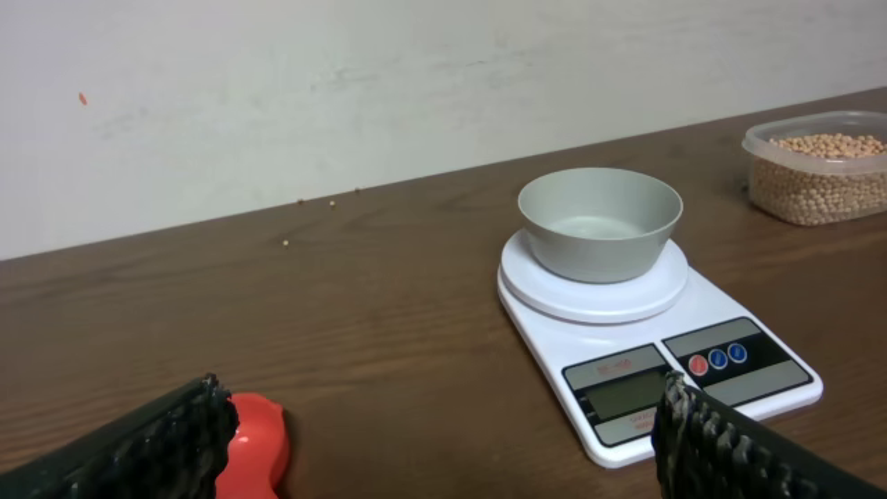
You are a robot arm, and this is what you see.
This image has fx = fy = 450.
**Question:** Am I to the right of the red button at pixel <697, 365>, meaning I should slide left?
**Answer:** no

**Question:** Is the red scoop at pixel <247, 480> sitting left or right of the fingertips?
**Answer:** left

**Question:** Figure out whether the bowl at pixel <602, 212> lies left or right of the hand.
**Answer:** right

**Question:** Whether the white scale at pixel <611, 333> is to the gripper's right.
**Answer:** yes

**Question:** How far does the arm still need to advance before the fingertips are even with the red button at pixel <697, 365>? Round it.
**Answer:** about 15 centimeters

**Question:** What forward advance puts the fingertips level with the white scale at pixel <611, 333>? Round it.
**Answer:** about 18 centimeters

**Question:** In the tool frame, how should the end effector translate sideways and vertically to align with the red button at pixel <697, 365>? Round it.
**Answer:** right 16 centimeters, then down 12 centimeters

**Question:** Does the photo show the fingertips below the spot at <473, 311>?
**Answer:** yes

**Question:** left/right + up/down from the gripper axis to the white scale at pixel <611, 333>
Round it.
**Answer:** right 11 centimeters, then down 11 centimeters

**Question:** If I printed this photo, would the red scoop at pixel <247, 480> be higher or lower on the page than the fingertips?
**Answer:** lower

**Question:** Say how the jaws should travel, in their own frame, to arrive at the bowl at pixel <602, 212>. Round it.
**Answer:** right 14 centimeters, then down 7 centimeters, then forward 30 centimeters

